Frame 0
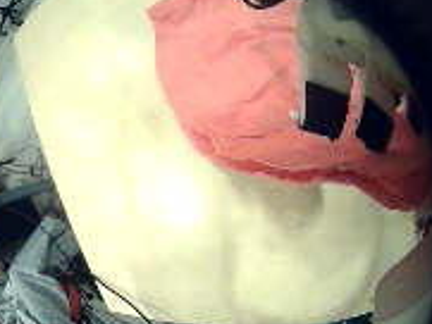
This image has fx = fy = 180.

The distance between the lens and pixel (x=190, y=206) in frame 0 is 24.0 centimetres.
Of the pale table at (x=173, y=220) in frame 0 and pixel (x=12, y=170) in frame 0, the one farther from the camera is pixel (x=12, y=170) in frame 0.
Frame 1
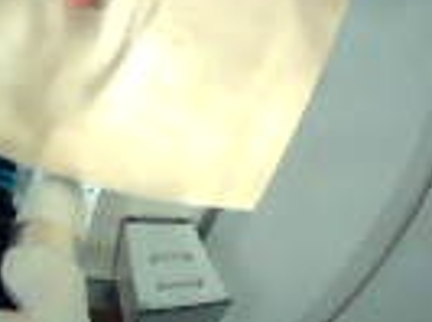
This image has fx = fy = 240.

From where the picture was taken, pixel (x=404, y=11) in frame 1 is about 57.4 centimetres away.
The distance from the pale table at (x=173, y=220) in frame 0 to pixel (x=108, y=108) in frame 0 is 19.2 centimetres.
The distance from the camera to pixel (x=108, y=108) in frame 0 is 23.9 centimetres.
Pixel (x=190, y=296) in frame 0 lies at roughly 25.0 centimetres from the camera.
